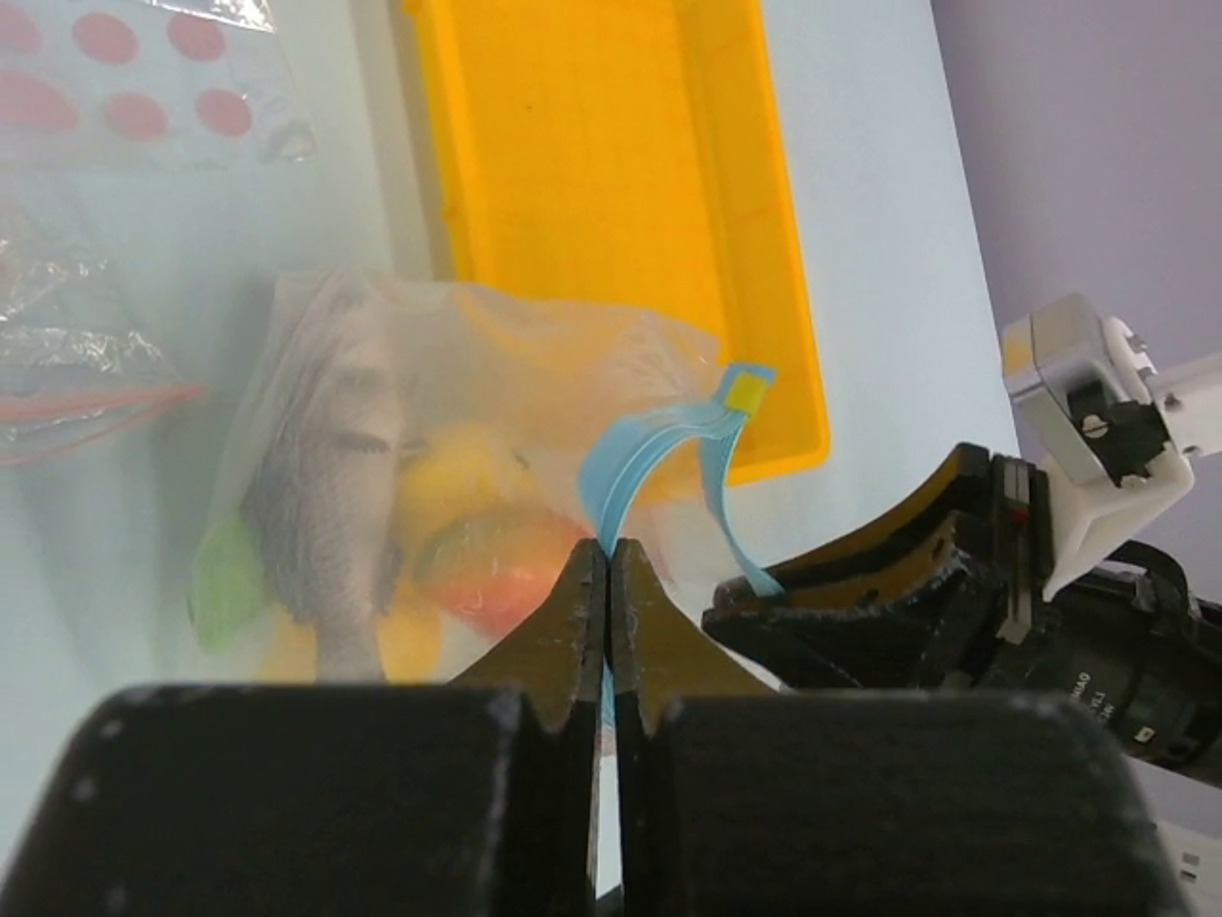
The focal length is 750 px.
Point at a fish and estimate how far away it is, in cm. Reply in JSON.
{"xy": [319, 497], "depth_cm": 33.4}
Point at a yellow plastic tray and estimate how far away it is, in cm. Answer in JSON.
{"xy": [608, 132], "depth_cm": 52.5}
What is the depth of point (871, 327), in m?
0.662
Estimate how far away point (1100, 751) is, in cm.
3.3
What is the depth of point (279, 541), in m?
0.339
